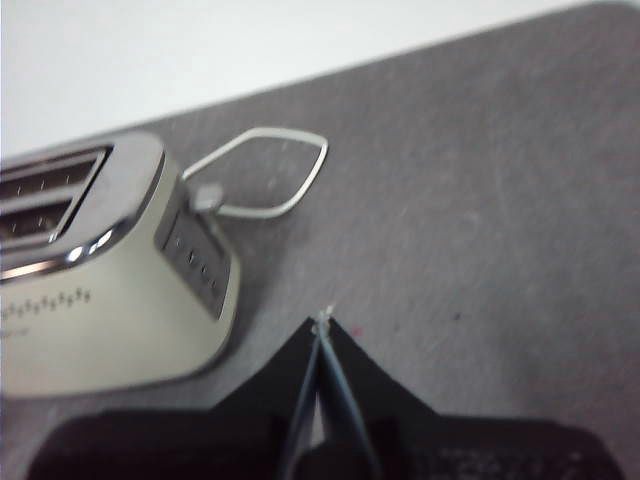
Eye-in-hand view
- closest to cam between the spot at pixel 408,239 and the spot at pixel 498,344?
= spot at pixel 498,344
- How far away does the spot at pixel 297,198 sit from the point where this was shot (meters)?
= 0.54
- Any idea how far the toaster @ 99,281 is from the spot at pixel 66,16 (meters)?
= 0.58
